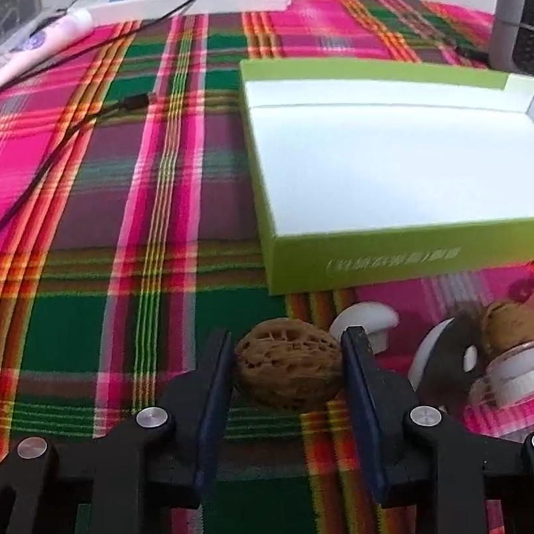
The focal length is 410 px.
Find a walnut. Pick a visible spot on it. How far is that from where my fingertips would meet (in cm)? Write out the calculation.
Where the fingertips would meet: pixel (285, 341), depth ≈ 13.1 cm
Walnut: pixel (288, 364), depth ≈ 10.0 cm
Forward = object depth - fingertip depth = 10.0 - 13.1 = -3.1 cm
Right of the fingertips ≈ 0.1 cm
Down from the fingertips ≈ -0.2 cm
Straight-line distance = √(forward² + right² + down²) = √((-3.1)² + 0.1² + (-0.2)²) = 3.1 cm
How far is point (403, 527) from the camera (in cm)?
10.6
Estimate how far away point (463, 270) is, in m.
0.178
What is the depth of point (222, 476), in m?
0.117
